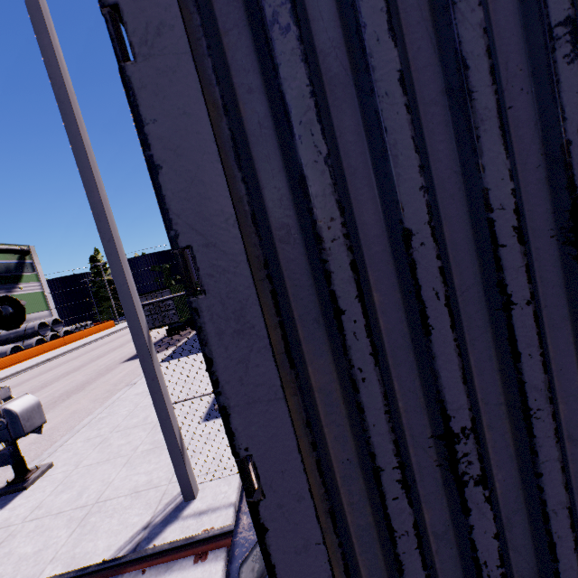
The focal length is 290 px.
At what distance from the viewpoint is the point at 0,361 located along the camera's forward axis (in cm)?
2597

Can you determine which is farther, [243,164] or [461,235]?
[461,235]

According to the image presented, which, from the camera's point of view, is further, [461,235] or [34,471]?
[34,471]

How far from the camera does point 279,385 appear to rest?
0.93 metres

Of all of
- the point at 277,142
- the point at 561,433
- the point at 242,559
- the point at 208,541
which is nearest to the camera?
the point at 277,142

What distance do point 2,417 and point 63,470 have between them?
1624 millimetres

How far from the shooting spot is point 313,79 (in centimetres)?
90

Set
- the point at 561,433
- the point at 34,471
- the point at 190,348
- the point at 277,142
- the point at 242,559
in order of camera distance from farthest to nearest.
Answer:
1. the point at 190,348
2. the point at 34,471
3. the point at 242,559
4. the point at 561,433
5. the point at 277,142

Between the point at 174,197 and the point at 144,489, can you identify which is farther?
the point at 144,489

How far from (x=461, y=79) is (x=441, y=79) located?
2.4 inches

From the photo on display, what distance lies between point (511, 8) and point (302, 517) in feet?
5.85

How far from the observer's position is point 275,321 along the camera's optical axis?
0.96 meters

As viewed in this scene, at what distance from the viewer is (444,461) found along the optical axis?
1039 mm

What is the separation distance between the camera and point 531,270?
3.21 ft

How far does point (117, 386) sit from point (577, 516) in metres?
14.2

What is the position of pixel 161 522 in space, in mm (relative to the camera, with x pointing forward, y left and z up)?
(4004, 1770, -3234)

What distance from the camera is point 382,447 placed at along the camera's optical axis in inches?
39.7

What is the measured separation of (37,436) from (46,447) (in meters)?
1.46

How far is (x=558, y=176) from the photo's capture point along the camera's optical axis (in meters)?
0.95

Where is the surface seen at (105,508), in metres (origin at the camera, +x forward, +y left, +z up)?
(4.57, 2.90, -3.47)

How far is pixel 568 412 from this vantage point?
1.05 m

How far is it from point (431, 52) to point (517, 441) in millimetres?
1360

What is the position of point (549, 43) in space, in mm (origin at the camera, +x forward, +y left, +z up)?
(897, -809, 761)
